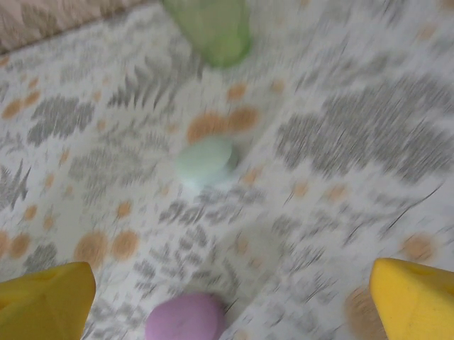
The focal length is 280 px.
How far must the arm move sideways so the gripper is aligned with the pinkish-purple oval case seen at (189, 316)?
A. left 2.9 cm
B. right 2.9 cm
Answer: A.
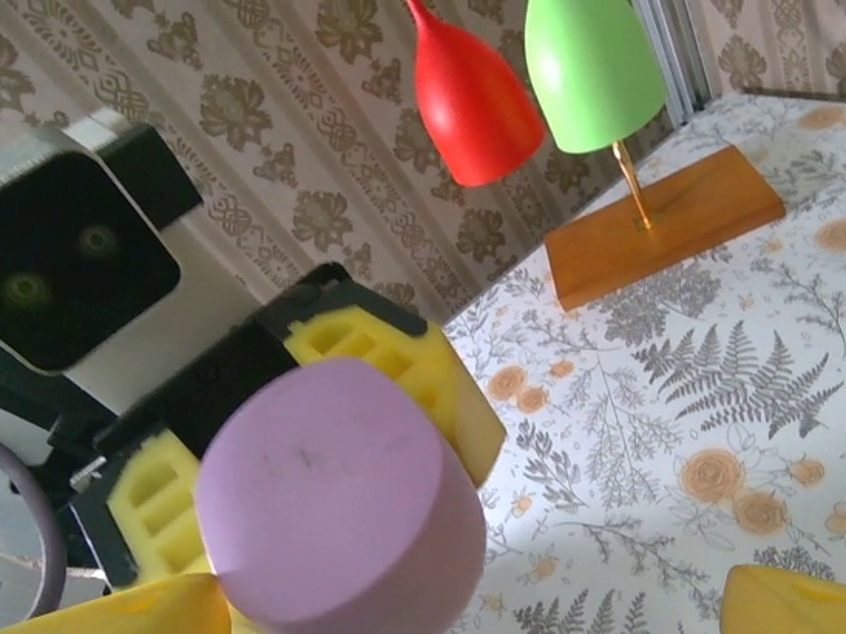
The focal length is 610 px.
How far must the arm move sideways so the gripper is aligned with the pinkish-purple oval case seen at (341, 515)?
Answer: Left 1.9 cm
